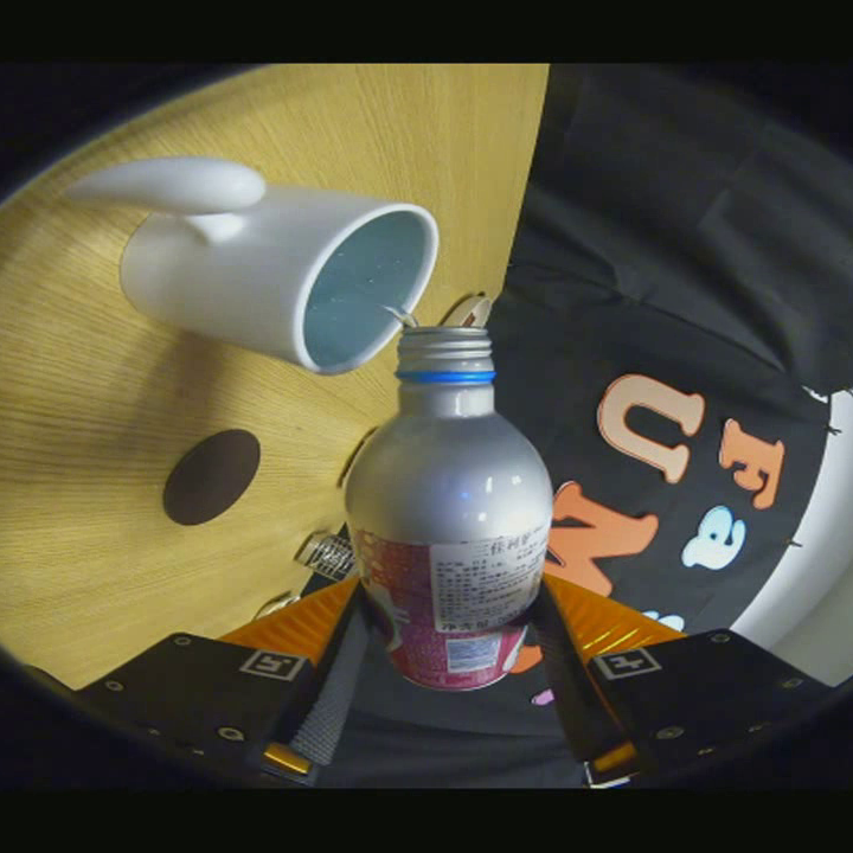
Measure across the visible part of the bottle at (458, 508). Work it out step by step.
Physical span ≈ 6.0 cm
Opposite edges: (346, 508), (551, 508)
Apparent span = 551 - 346 = 205 px
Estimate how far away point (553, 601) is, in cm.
11.6
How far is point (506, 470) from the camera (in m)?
0.101
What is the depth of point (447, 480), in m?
0.096
